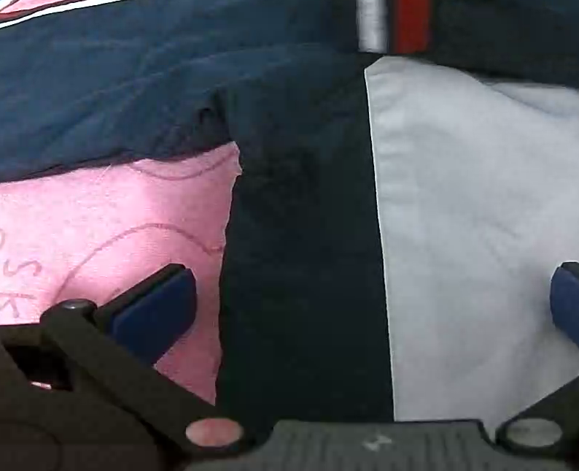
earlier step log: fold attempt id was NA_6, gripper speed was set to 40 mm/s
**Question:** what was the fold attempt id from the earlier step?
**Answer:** the fold attempt id was NA_6.

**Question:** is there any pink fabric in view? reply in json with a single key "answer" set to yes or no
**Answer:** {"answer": "yes"}

**Question:** Estimate depth: the spot at pixel (54, 152). I need it in centimeters. A rough figure will do. Digits only.
**Answer:** 20

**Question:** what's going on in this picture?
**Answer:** a gripper with blue pads is held over a dark navy and light grey piece of clothing lying on a pink patterned cloth.

**Question:** Using depth, how far is the spot at pixel (54, 152) from the jacket at pixel (451, 179)? I need it in centimeters. A rough figure will do. Digits only.
**Answer:** 15

**Question:** Is the jacket at pixel (451, 179) out past 10 centimetres from the camera? Answer yes or no.
**Answer:** yes

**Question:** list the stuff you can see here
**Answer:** a navy and light grey garment, a pink patterned cloth, and a dark gripper with blue pads.

**Question:** Is it the case that the spot at pixel (121, 111) is closer to the camera than the spot at pixel (386, 203)? Answer yes or no.
**Answer:** no

